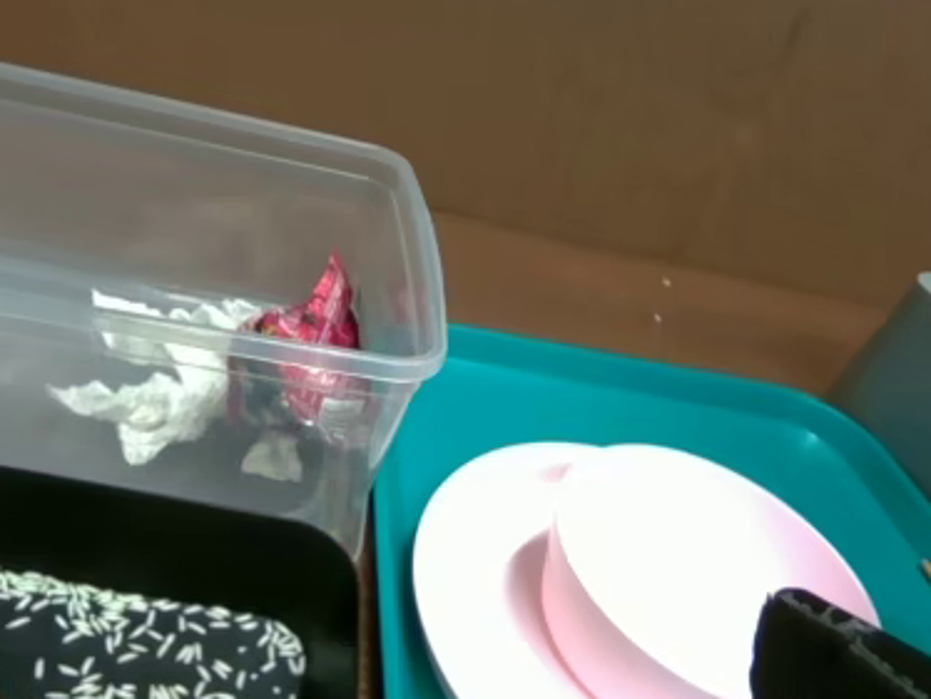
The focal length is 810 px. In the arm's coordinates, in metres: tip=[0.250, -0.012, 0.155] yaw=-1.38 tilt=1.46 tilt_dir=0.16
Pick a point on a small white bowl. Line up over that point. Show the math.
Small white bowl: at (680, 543)
Going straight down, the gripper lands: below the picture
Offset right in the picture ≈ 0.153 m
Offset up in the picture ≈ 0.155 m
Picture right, in the arm's axes = (cos(yaw), sin(yaw)) = (cos(-1.38), sin(-1.38)) = (0.190, -0.982)
Picture up, in the arm's axes = (-sin(yaw), cos(yaw)) = (0.982, 0.190)
Move = offset right * picture right + offset up * picture up = 0.153 * (0.190, -0.982) + 0.155 * (0.982, 0.190) = (0.181, -0.121) m
Target = tip + move = (0.250, -0.012) + (0.181, -0.121) = (0.431, -0.133) m
Distance to move = sqrt(0.181^2 + (-0.121)^2) = 0.218 m
Already lined up (within 0.02 m)? 0.218 >= 0.02, so no
